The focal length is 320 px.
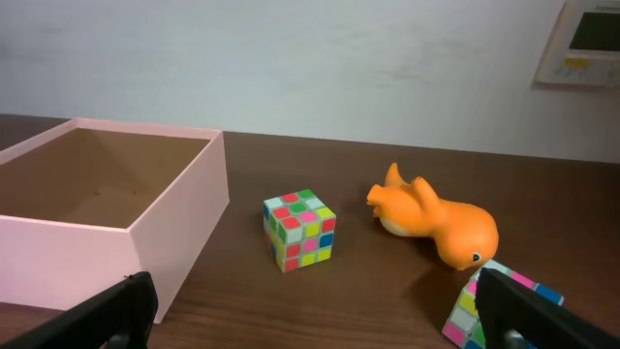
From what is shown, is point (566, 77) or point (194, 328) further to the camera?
point (566, 77)

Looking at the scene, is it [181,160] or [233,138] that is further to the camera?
[233,138]

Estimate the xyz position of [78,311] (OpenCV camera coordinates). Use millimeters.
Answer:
(-49, 30, 67)

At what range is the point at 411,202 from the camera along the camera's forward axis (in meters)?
0.339

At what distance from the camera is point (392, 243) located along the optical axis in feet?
1.197

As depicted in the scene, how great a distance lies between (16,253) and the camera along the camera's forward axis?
23.5cm

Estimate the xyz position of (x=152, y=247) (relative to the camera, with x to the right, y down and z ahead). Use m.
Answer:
(-0.118, 0.057, 0.240)

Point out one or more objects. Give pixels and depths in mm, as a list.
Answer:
- dinosaur (441, 222): 323 mm
- wall panel (591, 39): 495 mm

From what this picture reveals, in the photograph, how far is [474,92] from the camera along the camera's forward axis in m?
0.563

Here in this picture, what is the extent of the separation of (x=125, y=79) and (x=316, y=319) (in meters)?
0.584

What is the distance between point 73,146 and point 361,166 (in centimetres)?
40.7

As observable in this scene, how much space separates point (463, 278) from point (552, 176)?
349mm

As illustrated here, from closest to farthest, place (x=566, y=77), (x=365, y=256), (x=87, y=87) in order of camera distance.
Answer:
(x=365, y=256)
(x=566, y=77)
(x=87, y=87)

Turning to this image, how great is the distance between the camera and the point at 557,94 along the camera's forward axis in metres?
0.549

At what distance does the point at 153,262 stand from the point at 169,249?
2.3cm

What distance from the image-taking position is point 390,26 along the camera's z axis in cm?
52.5

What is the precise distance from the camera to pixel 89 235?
217 millimetres

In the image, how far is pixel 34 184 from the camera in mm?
336
